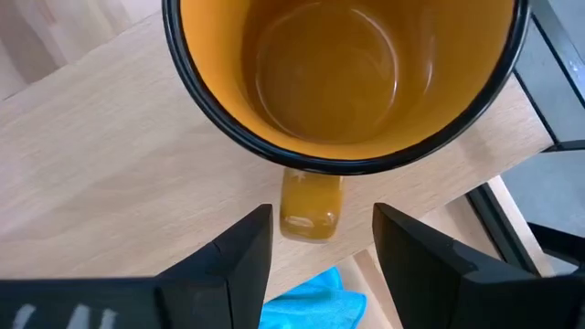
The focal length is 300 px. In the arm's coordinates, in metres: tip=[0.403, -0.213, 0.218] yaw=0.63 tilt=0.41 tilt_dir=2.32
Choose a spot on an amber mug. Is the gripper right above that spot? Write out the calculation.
Amber mug: pixel (342, 85)
Going straight down, the gripper lands at: (321, 200)
Error right in the picture ≈ 0.011 m
Error up in the picture ≈ 0.064 m
Picture right, in the arm's axes = (cos(yaw), sin(yaw)) = (cos(0.63), sin(0.63)) = (0.808, 0.589)
Picture up, in the arm's axes = (-sin(yaw), cos(yaw)) = (-0.589, 0.808)
Move = error right × picture right + error up × picture up = 0.011 × (0.808, 0.589) + 0.064 × (-0.589, 0.808) = (-0.029, 0.058) m
Goal = tip + move = (0.403, -0.213) + (-0.029, 0.058) = (0.374, -0.155) m
Distance to move = √((-0.029)² + 0.058²) = 0.065 m
Lined up (within 0.02 m)? 0.065 ≥ 0.02, so no
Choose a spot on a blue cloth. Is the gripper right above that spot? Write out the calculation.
Blue cloth: pixel (317, 305)
Going straight down, the gripper lands at: (321, 200)
Error right in the picture ≈ -0.002 m
Error up in the picture ≈ -0.113 m
Picture right, in the arm's axes = (cos(yaw), sin(yaw)) = (cos(0.63), sin(0.63)) = (0.808, 0.589)
Picture up, in the arm's axes = (-sin(yaw), cos(yaw)) = (-0.589, 0.808)
Move = error right × picture right + error up × picture up = -0.002 × (0.808, 0.589) + (-0.113) × (-0.589, 0.808) = (0.065, -0.092) m
Goal = tip + move = (0.403, -0.213) + (0.065, -0.092) = (0.468, -0.305) m
Distance to move = √(0.065² + (-0.092)²) = 0.113 m
Lined up (within 0.02 m)? 0.113 ≥ 0.02, so no
